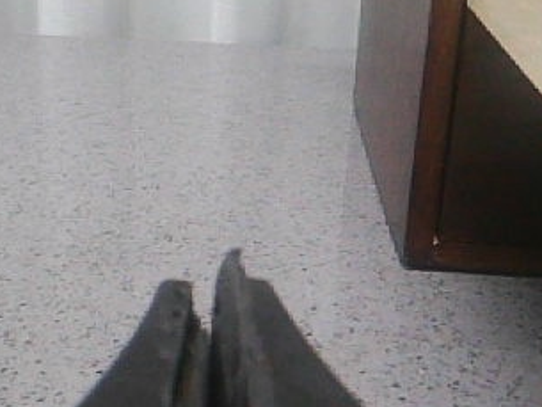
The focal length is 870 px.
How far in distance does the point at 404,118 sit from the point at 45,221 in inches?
6.80

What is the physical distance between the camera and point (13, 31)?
776 millimetres

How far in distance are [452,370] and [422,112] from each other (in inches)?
4.11

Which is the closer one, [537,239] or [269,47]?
[537,239]

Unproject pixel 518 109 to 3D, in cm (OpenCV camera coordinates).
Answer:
(9.8, -3.8, 35.2)

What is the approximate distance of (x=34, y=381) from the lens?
0.952ft

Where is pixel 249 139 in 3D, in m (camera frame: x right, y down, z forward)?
(-0.013, -0.040, 0.537)

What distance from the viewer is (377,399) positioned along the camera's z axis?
0.29 m

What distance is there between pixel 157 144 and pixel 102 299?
0.622 feet

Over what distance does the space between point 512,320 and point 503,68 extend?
98 mm

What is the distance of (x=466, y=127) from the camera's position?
0.36 meters

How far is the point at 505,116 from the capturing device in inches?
13.93

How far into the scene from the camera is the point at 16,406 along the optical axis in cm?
27.8

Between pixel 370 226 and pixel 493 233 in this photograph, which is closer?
pixel 493 233

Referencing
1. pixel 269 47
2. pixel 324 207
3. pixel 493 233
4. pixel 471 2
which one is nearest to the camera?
pixel 471 2

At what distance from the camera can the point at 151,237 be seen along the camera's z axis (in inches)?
15.65

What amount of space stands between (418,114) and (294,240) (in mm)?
85

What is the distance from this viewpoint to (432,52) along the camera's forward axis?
34.8cm

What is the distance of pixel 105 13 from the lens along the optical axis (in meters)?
0.78

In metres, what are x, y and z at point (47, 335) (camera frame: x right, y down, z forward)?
(-0.081, 0.048, 0.317)

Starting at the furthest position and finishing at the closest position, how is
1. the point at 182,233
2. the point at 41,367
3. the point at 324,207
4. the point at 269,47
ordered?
the point at 269,47, the point at 324,207, the point at 182,233, the point at 41,367

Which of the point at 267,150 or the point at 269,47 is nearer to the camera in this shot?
the point at 267,150

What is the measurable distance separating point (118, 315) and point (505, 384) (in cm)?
14.1
